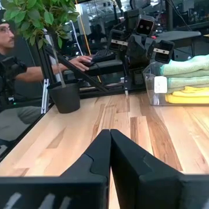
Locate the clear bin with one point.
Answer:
(148, 74)

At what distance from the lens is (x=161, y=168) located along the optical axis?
2.52 inches

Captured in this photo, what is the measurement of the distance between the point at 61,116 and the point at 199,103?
0.444 meters

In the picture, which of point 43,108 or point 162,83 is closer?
point 162,83

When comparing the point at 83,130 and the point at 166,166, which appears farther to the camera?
the point at 83,130

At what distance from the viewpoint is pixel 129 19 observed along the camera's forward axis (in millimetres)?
591

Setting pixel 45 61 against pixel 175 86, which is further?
pixel 45 61

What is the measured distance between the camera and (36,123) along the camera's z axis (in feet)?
2.123

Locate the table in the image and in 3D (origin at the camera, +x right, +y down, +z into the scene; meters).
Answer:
[183,142], at (0.167, 0.081, 0.413)

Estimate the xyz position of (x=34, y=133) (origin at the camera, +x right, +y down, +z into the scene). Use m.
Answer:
(-0.217, 0.091, 0.573)

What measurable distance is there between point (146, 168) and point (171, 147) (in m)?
0.367

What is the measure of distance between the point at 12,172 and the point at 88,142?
0.603 ft

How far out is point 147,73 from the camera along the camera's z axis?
1.893 ft

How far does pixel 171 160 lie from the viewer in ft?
1.193

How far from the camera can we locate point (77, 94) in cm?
71.0

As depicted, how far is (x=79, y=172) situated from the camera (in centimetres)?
6.0

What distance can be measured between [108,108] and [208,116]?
0.305m

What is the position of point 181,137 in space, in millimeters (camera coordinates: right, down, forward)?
(170, 74, 430)

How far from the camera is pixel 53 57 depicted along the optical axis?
682 mm
